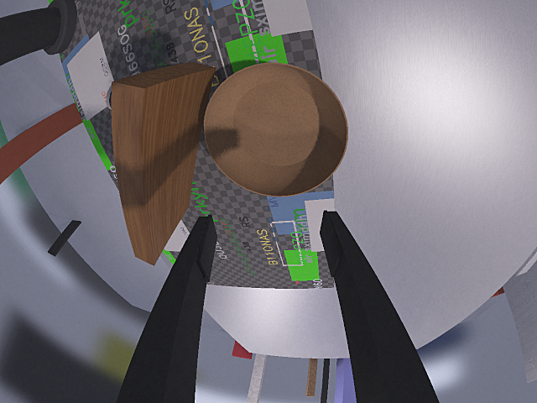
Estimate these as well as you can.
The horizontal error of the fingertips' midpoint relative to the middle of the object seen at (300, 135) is 2 centimetres.
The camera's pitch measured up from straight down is 40°.
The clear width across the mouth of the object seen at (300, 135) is 12 centimetres.
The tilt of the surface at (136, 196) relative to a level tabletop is 0°.
